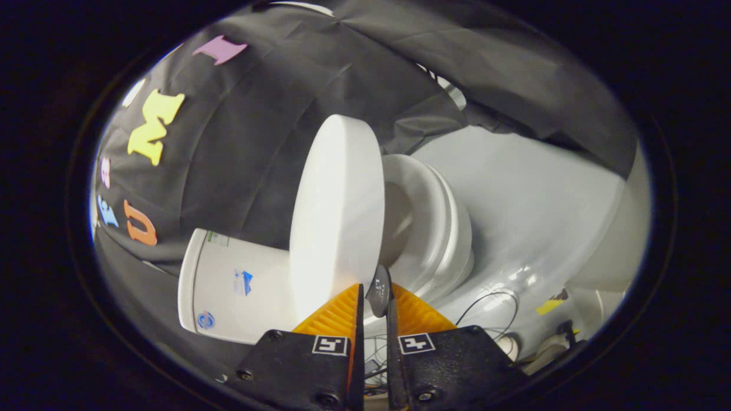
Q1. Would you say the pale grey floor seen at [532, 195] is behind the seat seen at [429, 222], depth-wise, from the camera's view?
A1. Yes.

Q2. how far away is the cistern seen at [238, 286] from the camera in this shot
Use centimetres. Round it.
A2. 30 cm or so.

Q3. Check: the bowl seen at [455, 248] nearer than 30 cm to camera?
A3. Yes.

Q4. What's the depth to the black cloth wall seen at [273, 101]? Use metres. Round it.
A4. Looks like 0.60 m.

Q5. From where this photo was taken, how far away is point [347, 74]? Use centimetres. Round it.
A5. Estimated at 60 cm.

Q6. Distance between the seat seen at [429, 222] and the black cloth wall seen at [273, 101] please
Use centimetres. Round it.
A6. Just about 80 cm.

